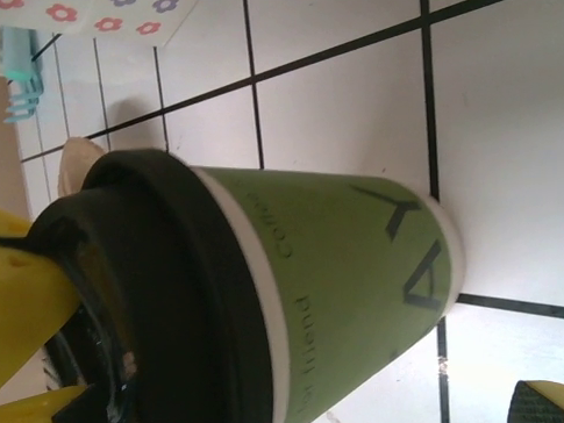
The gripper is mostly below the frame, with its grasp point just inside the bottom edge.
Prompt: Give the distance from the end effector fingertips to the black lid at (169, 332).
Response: It's 3.2cm.

